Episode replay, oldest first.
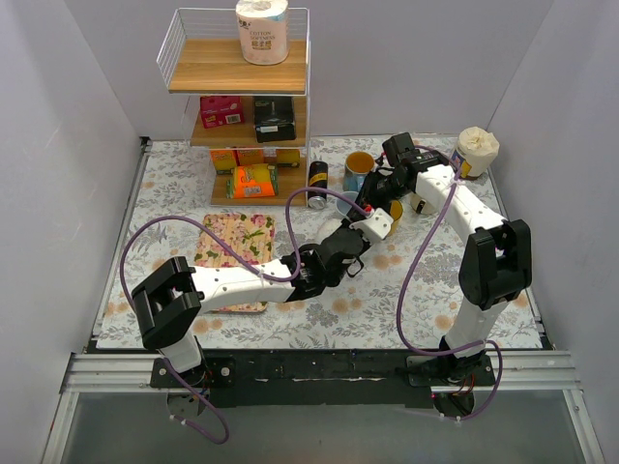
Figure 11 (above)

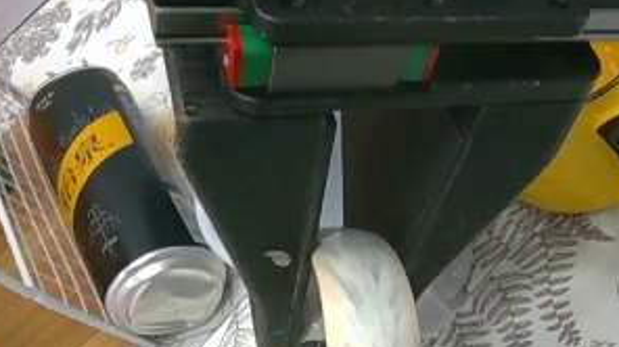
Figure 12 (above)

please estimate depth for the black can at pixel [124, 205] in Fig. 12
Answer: 367mm
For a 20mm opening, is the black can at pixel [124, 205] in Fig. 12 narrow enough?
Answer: No
